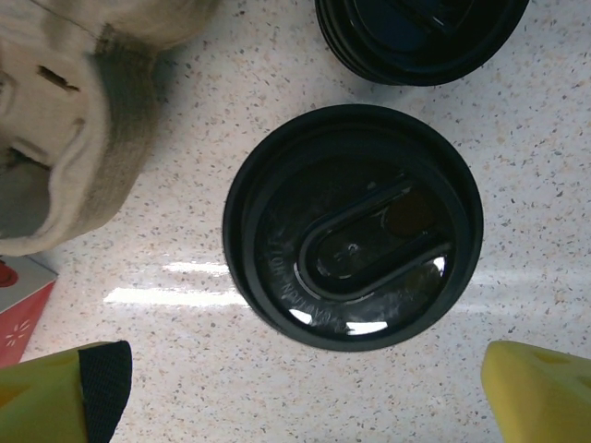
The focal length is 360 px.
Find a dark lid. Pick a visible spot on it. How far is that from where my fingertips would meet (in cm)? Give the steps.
Where the fingertips would meet: pixel (302, 359), depth ≈ 9.3 cm
Dark lid: pixel (354, 214), depth ≈ 11.0 cm
Ahead = object depth − fingertip depth = 11.0 − 9.3 = 1.7 cm
Right of the fingertips ≈ 1.6 cm
Down from the fingertips ≈ -3.8 cm
Total distance = √(ahead² + right² + down²) = √(1.7² + 1.6² + (-3.8)²) = 4.5 cm
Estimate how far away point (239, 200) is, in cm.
11.9
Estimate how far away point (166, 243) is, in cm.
24.6
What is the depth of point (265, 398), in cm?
27.8
